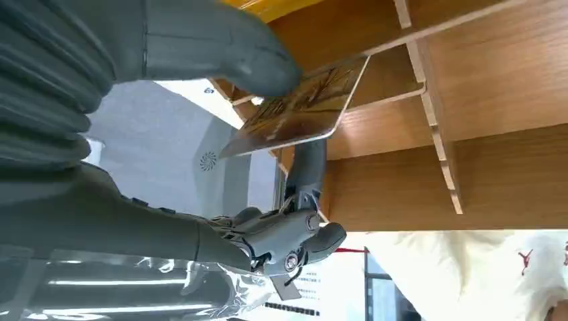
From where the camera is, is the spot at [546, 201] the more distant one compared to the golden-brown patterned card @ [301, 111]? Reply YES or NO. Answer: YES
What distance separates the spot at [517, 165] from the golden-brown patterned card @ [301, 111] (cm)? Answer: Roughly 15.2 centimetres in a straight line.
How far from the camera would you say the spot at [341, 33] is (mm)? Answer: It's 132 millimetres away.
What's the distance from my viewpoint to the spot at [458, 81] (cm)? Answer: I'd say 16.8 centimetres.
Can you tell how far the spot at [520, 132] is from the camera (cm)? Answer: Maybe 18.2 centimetres.
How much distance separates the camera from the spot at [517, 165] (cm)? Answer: Around 17.6 centimetres.
